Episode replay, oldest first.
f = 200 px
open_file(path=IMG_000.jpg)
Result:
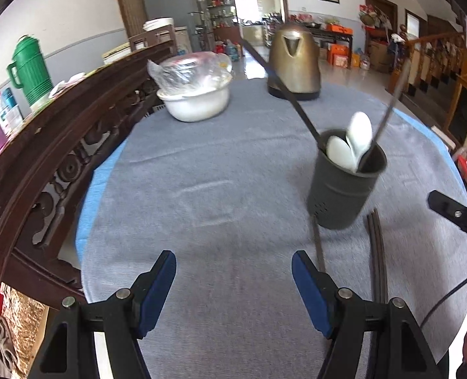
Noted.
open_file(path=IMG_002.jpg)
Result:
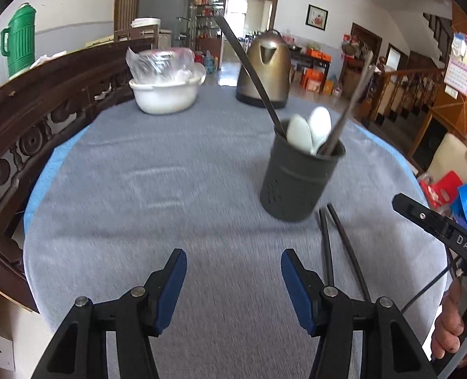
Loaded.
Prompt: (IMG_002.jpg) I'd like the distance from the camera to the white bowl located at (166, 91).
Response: The camera is 393 millimetres from the white bowl located at (166, 91).

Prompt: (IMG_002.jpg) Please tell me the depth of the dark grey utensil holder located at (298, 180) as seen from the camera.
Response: Depth: 206 millimetres.

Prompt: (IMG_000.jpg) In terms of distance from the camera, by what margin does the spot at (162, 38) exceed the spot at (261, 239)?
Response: That's about 904 millimetres.

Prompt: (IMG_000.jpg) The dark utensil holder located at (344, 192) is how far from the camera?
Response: Looks like 186 millimetres.

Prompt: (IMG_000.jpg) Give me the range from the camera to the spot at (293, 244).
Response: 229 millimetres or so.

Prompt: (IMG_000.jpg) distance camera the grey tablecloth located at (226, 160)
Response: Depth: 350 millimetres.

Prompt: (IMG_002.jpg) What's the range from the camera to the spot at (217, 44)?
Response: Somewhere near 3406 millimetres.

